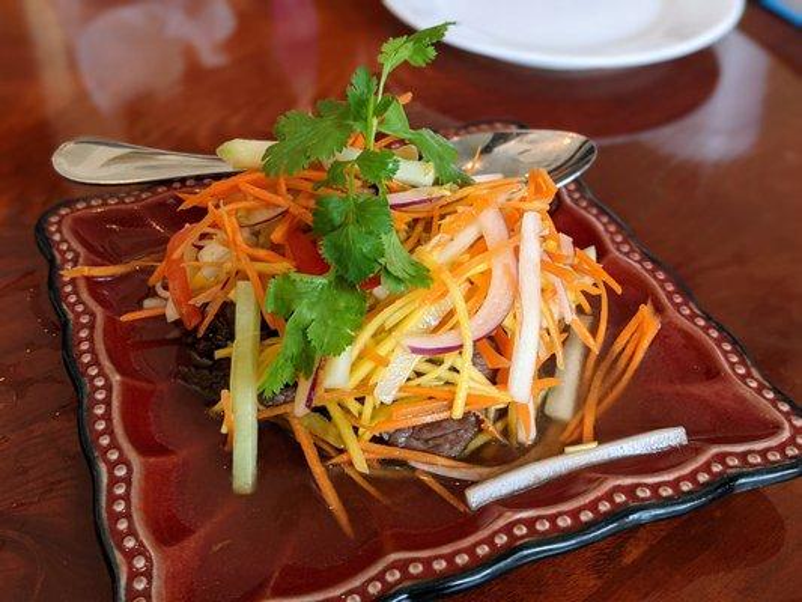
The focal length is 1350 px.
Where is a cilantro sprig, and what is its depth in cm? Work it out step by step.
Location: (349, 209)
Endpoints: (304, 375), (397, 38)
Span in the image = √((397 − 304)² + (375 − 38)²) = 350 px
Actual span ≈ 10.0 cm
Distance = focal length × actual span ÷ span in the image = 1350 × 10.0 ÷ 350 = 38.6 cm
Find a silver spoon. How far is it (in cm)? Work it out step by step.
Location: (182, 166)
Endpoints: (56, 166), (593, 152)
Span in the image = √((593 − 56)² + (166 − 152)²) = 537 px
Actual span ≈ 19.5 cm
Distance = focal length × actual span ÷ span in the image = 1350 × 19.5 ÷ 537 = 49.0 cm
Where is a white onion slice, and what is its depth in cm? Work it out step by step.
Location: (528, 319)
Endpoints: (522, 440), (531, 211)
Span in the image = √((531 − 522)² + (440 − 211)²) = 229 px
Actual span ≈ 6.8 cm
Distance = focal length × actual span ÷ span in the image = 1350 × 6.8 ÷ 229 = 40.1 cm
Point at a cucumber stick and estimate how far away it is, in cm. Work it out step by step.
Location: (244, 389)
Endpoints: (244, 492), (246, 282)
Span in the image = √((246 − 244)² + (492 − 282)²) = 210 px
Actual span ≈ 6.1 cm
Distance = focal length × actual span ÷ span in the image = 1350 × 6.1 ÷ 210 = 39.2 cm
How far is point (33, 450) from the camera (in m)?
0.417
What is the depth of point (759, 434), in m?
0.393
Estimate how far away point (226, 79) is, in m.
0.607
